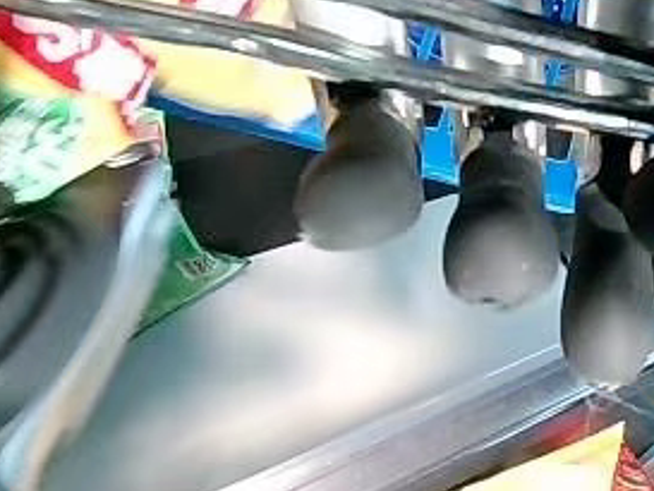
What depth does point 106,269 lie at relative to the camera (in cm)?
27.1

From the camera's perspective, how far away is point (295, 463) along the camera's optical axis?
1.227 feet

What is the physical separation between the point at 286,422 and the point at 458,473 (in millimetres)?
361

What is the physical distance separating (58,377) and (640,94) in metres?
0.205

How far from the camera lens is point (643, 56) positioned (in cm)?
10.7

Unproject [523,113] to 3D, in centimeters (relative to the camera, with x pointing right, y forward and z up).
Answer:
(3.2, 12.1, 2.2)

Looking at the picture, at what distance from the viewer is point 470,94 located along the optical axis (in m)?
0.119

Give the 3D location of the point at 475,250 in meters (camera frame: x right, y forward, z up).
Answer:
(0.023, 0.119, -0.001)

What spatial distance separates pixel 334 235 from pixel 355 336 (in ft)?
2.203

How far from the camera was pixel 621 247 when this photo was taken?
0.122 metres

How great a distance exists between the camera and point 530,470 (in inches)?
15.26

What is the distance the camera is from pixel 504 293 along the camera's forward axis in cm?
11.8

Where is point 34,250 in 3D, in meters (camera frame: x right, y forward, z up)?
(-0.088, 0.262, -0.003)

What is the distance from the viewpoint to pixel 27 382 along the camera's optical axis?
255 millimetres

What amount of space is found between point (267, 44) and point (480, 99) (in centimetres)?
3.3

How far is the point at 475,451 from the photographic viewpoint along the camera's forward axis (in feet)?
1.289
